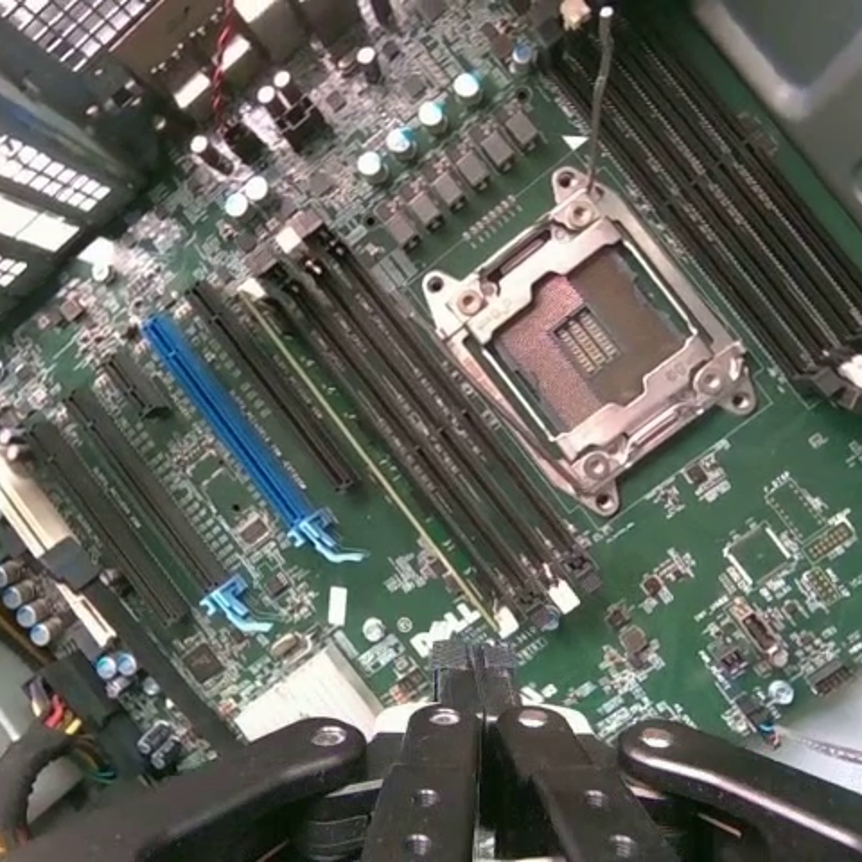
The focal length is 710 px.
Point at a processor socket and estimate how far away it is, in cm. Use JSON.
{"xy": [586, 336], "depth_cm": 24.0}
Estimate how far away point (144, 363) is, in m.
0.263
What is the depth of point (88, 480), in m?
0.264
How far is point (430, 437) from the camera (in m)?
0.249
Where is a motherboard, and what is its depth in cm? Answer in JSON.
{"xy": [415, 372], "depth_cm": 24.9}
